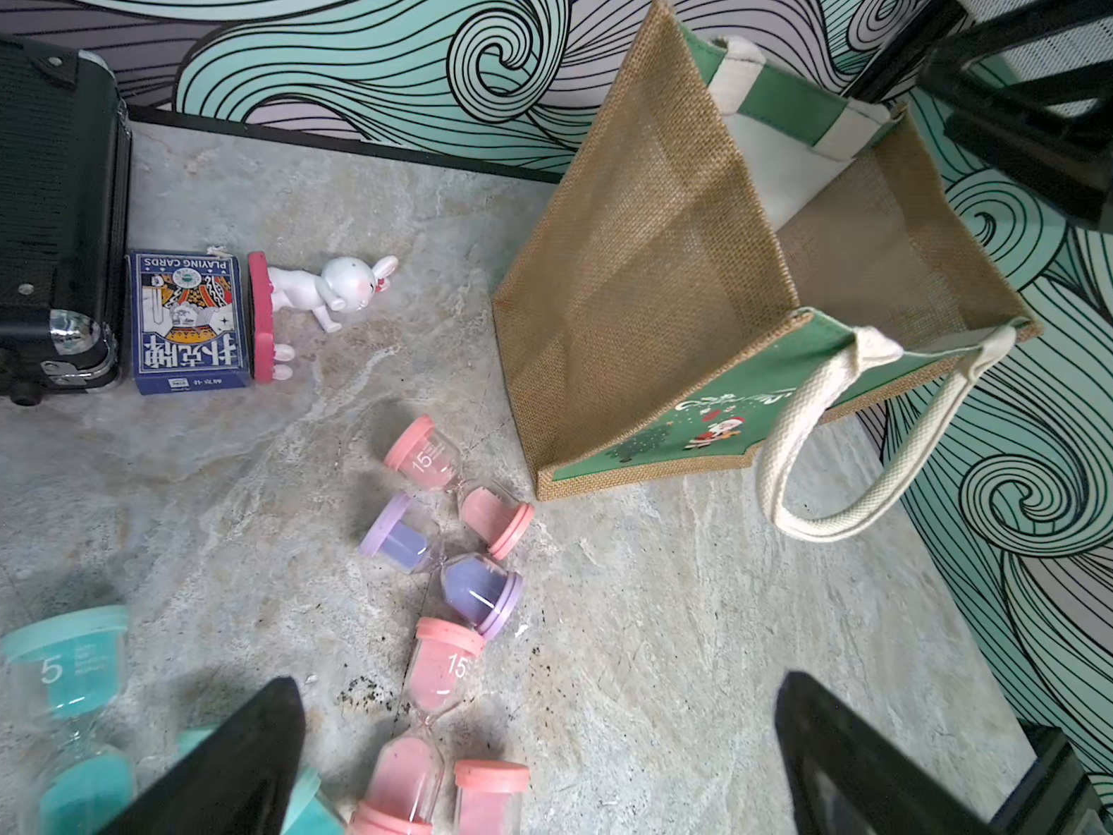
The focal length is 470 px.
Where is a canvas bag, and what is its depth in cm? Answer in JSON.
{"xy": [686, 333], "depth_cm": 24.3}
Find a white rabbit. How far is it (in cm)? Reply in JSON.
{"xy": [347, 283], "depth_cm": 34.1}
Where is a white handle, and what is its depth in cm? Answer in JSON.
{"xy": [874, 351], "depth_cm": 20.9}
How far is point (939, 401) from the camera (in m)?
0.281
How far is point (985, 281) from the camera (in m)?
0.306
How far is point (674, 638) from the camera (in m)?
0.382
